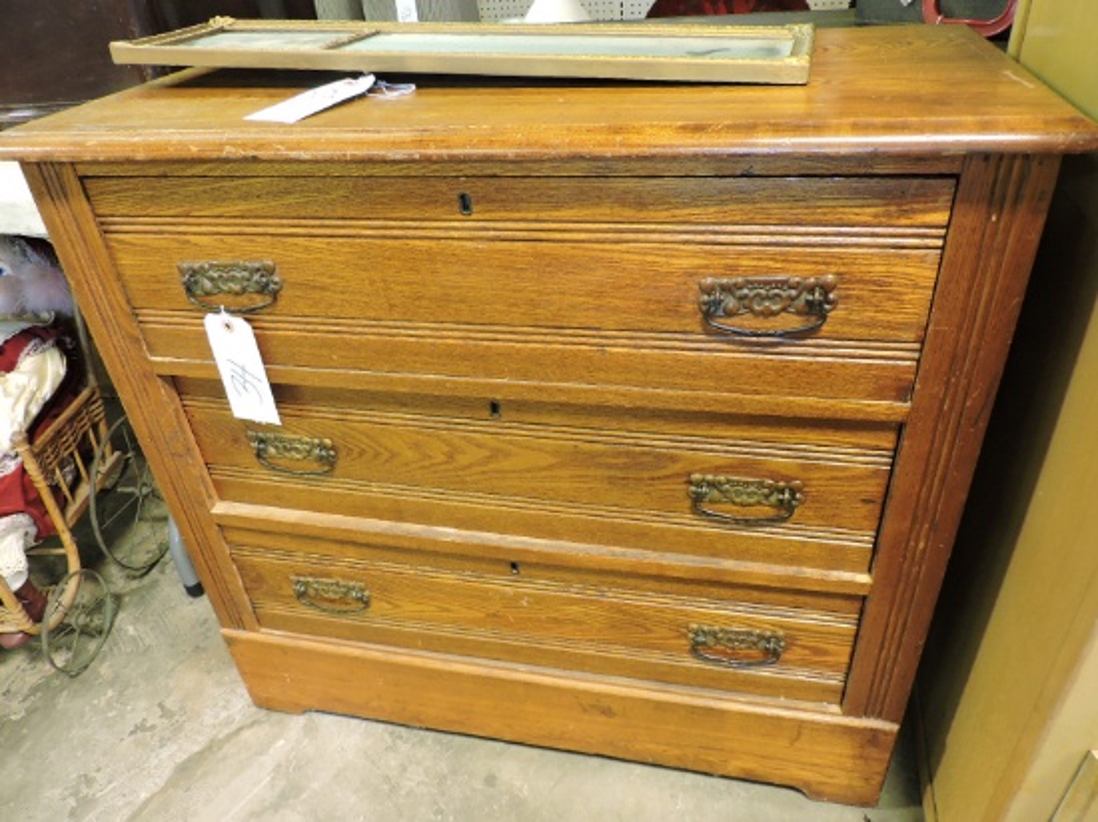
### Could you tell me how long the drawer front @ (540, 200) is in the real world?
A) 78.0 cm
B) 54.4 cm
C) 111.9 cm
A

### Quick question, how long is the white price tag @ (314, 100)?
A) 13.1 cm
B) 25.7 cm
A

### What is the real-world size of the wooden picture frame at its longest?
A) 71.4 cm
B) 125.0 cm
A

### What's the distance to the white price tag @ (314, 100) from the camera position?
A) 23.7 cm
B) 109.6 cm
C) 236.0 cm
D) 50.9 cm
B

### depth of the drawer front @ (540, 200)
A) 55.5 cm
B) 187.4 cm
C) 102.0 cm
C

